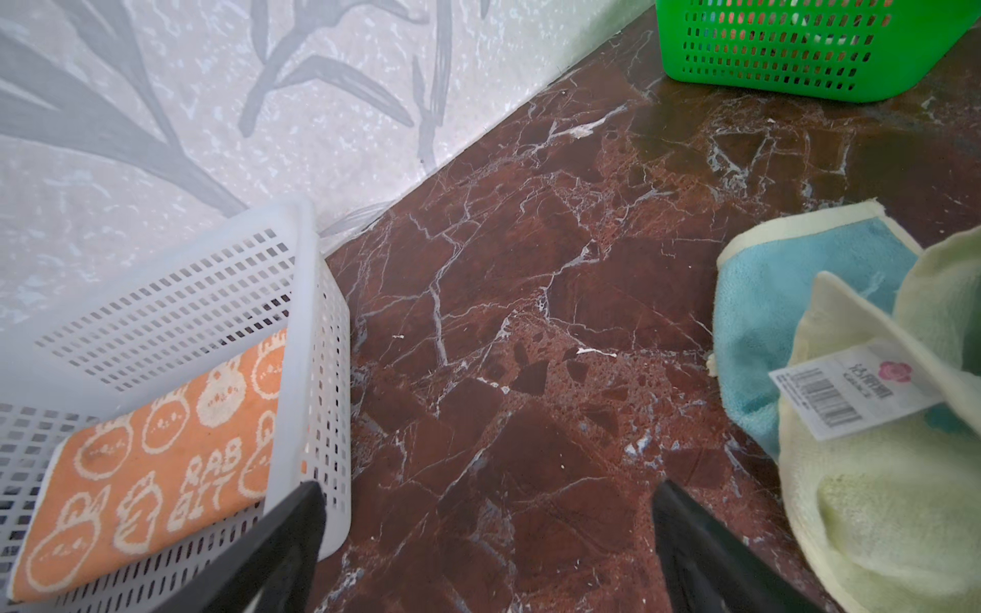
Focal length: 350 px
Q: If someone accidentally deleted half the image and the part of the white perforated plastic basket near <93, 358> survived, which half went, right or left?
A: Right.
Q: For a person standing where the camera is and facing the same way, which hand, right or left, is farther from the orange towel near <144, 477>?
A: Right.
